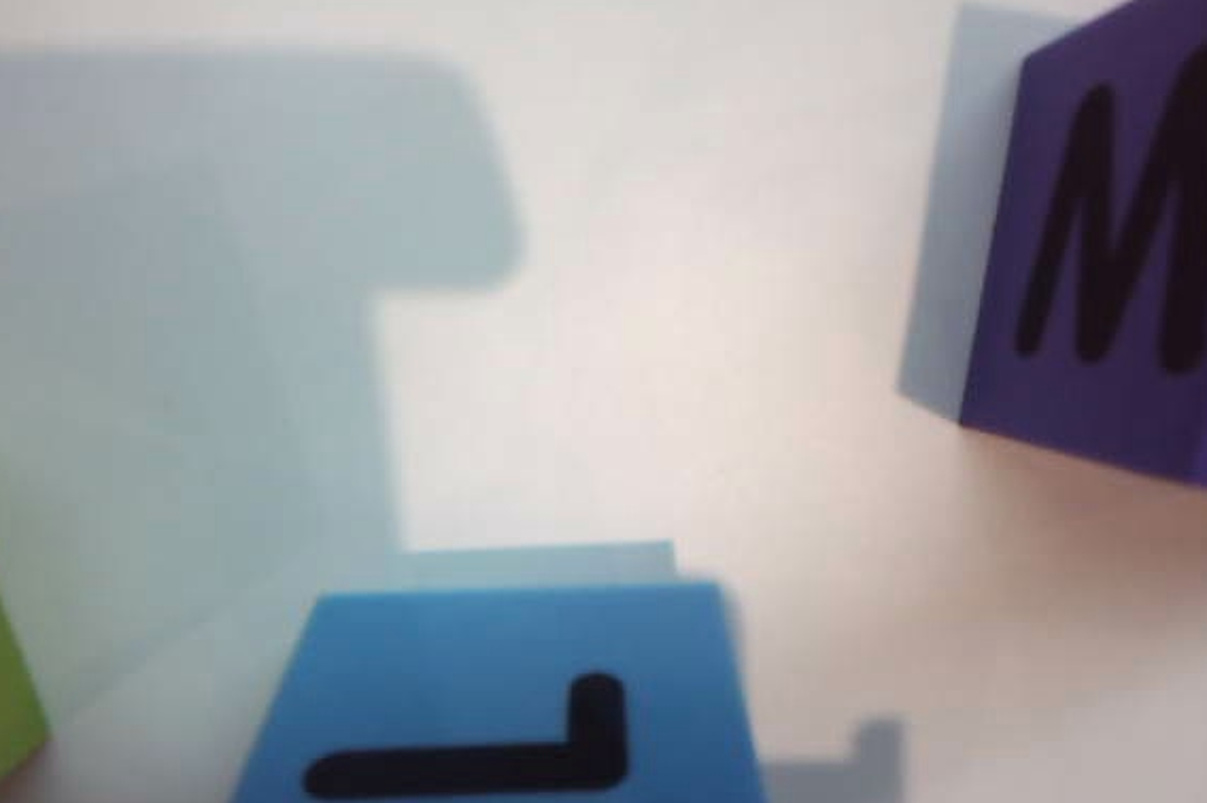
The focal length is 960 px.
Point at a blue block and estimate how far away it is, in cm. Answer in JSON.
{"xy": [500, 782], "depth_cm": 9.1}
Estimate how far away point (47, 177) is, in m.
0.125
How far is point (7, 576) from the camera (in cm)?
13.3
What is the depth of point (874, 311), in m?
0.134
